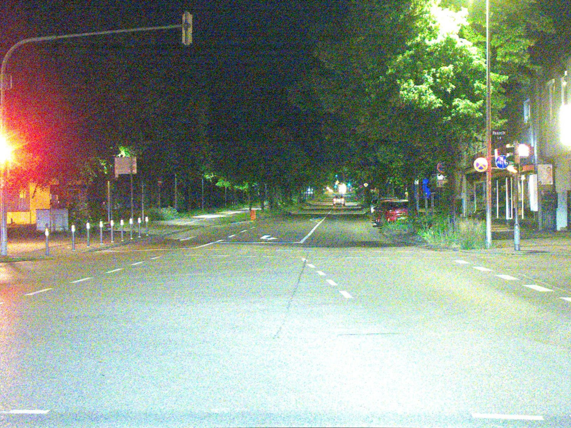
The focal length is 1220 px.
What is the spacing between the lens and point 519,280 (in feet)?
75.5

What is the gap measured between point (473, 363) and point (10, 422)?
4759 millimetres

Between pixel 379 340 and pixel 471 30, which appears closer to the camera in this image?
pixel 379 340

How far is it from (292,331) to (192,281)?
8.56 metres

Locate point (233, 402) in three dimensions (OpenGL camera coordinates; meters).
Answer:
(-0.38, -1.38, -9.05)

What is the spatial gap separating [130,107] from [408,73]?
83.3 ft

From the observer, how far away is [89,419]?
8334 mm

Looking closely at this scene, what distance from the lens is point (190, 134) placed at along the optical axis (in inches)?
2706

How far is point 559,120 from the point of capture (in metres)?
49.7

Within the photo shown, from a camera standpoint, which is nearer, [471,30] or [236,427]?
[236,427]

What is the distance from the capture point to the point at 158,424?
8085 millimetres

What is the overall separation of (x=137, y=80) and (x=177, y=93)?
23.8 feet

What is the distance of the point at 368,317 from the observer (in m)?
15.6

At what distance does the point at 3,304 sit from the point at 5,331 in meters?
3.55

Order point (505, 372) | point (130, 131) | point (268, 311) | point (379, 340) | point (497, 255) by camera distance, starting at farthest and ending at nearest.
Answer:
point (130, 131)
point (497, 255)
point (268, 311)
point (379, 340)
point (505, 372)

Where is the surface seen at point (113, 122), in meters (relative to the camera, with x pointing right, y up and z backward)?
(-8.42, 4.46, -59.90)

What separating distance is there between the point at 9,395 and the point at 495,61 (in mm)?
31474

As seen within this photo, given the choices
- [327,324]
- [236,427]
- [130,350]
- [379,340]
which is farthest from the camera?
[327,324]

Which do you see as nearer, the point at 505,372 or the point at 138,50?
the point at 505,372

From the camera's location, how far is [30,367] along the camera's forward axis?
11.0 metres

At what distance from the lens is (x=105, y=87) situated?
57.5 metres

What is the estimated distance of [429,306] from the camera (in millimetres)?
17435

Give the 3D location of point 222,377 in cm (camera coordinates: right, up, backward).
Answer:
(-53, -136, -1024)
